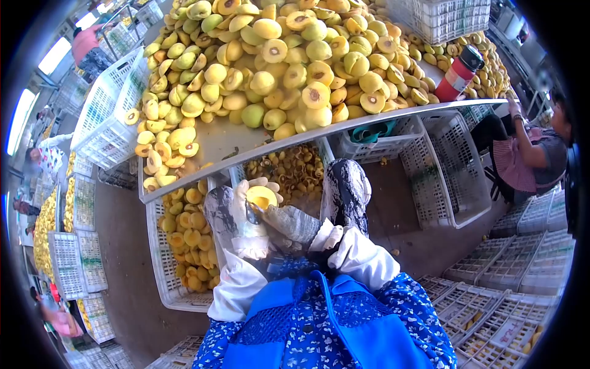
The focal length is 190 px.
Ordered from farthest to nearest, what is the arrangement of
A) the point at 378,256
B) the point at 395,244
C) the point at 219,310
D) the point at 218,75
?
the point at 395,244 > the point at 218,75 > the point at 378,256 > the point at 219,310

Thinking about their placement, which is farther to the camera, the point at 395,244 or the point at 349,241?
the point at 395,244

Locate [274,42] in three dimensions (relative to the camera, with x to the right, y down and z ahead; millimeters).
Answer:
(-43, -341, 333)

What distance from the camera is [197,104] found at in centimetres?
44.8

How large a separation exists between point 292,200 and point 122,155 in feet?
2.740

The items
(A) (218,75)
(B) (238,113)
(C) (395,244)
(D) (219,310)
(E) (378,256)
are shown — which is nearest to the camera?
(D) (219,310)

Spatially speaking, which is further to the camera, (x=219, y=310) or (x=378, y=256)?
(x=378, y=256)

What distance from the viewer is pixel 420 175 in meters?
0.761

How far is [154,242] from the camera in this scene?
605 mm

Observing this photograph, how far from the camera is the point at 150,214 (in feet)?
2.059

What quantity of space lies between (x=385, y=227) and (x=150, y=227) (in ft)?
3.434

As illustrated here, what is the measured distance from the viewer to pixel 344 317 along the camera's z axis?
20.7 centimetres

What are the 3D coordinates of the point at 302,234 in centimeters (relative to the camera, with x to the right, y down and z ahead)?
(1.7, 7.7, 32.8)

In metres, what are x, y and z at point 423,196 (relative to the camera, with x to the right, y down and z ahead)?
(0.633, 0.025, 0.755)

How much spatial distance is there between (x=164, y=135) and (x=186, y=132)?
0.085 metres

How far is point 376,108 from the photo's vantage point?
419 millimetres

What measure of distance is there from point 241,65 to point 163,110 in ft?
0.910

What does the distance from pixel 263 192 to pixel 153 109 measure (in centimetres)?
44.0

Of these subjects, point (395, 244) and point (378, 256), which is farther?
point (395, 244)

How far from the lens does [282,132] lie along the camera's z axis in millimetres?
470

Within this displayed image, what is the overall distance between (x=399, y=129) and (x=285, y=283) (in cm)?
82.4

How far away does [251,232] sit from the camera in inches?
13.04

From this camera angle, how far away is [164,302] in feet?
1.774
